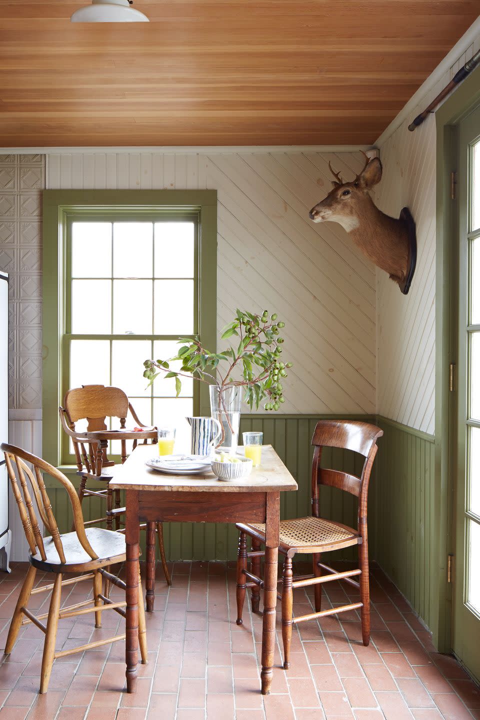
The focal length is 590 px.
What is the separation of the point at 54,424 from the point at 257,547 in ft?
5.89

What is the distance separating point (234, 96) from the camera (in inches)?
133

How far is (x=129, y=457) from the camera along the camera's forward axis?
10.1 ft

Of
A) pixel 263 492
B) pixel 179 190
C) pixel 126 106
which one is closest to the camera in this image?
pixel 263 492

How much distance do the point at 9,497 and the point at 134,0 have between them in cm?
328

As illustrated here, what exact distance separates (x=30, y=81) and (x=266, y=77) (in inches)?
50.8

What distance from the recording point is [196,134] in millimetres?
4004

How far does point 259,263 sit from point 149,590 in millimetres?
2300

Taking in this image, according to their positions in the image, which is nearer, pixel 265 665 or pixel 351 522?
pixel 265 665

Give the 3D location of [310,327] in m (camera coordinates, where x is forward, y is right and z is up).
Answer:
(4.27, 0.51, 0.23)

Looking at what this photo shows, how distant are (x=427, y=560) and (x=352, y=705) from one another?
0.98m

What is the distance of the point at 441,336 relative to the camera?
2951 millimetres

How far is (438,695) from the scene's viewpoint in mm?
2553

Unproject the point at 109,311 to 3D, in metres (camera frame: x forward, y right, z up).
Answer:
(4.39, -0.98, 0.36)

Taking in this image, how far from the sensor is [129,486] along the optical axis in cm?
246

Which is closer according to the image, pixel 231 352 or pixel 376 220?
pixel 231 352

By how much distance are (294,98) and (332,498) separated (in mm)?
2692

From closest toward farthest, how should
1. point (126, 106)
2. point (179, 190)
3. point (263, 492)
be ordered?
1. point (263, 492)
2. point (126, 106)
3. point (179, 190)

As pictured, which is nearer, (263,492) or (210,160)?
(263,492)

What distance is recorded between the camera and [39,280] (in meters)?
4.27

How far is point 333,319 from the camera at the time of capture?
14.0 ft

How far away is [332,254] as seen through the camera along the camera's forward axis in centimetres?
426

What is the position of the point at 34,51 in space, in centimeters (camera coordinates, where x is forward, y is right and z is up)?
(286, -100, 151)
